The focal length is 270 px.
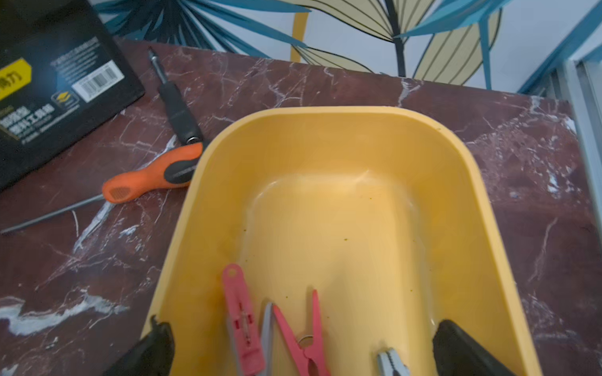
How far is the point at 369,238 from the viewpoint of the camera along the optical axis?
0.20 metres

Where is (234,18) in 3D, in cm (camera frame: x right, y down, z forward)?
(-8.7, -20.8, 34.3)

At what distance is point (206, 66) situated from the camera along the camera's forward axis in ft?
1.05

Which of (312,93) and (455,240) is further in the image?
(312,93)

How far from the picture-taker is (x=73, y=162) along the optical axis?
0.27m

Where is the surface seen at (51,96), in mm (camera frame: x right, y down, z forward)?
(-223, -77, 239)

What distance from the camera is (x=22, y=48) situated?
0.21 metres

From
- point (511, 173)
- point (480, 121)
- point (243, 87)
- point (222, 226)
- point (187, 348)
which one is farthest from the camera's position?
point (243, 87)

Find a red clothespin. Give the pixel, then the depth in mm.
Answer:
(242, 321), 166 mm

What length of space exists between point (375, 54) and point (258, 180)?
0.22 m

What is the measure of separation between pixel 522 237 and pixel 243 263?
203mm

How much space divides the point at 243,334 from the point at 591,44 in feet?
1.28

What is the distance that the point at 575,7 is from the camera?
0.752ft

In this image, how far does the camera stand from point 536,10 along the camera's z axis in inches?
9.44

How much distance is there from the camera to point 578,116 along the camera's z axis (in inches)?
9.24

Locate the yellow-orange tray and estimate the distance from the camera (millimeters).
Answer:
(320, 111), 178 millimeters

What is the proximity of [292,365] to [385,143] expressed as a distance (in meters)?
0.15

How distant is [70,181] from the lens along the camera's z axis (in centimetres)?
25.6

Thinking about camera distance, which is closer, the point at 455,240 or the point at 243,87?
the point at 455,240
